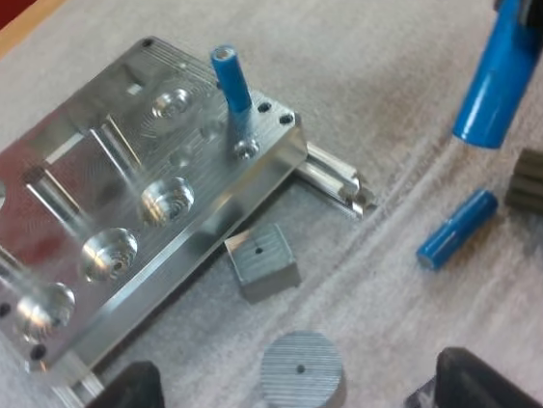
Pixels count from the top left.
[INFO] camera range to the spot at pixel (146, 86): 0.477 meters
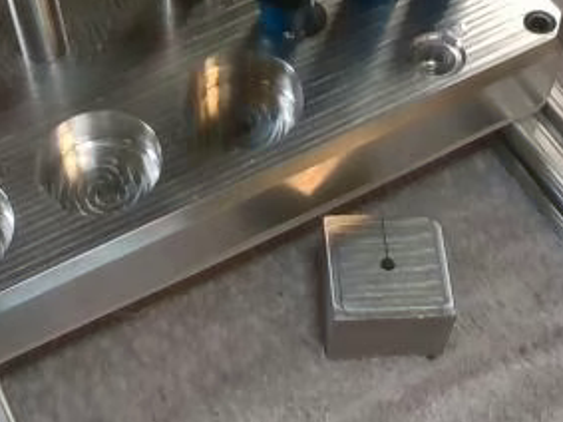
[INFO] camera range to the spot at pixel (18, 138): 0.394 meters
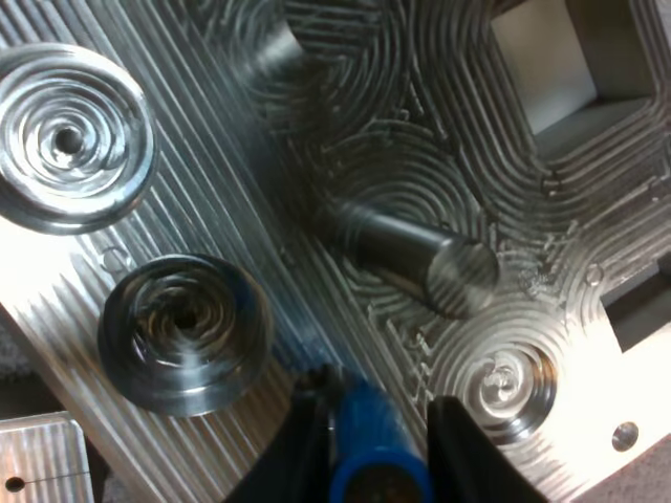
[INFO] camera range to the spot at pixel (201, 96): 0.146 meters
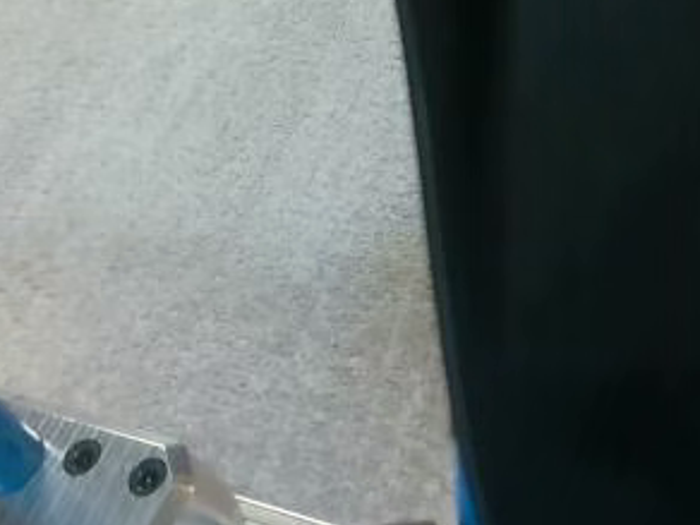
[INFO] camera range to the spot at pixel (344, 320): 0.457 meters
